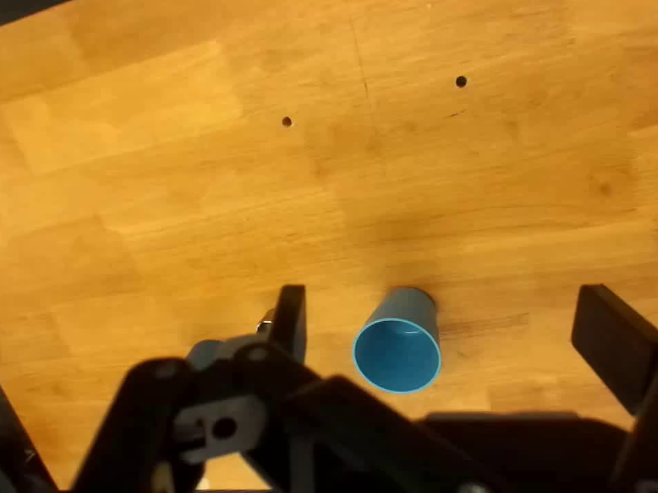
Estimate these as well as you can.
1. Give the depth of point 54,159 relative to the camera.
a: 28 centimeters b: 115 centimeters c: 14 centimeters d: 57 centimeters
d
2. What depth does the camera see point 172,127 at?
a: 89 centimeters b: 269 centimeters c: 154 centimeters d: 51 centimeters
d
3. Point 643,263 from point 92,71, distance?
a: 39 centimeters b: 55 centimeters
b
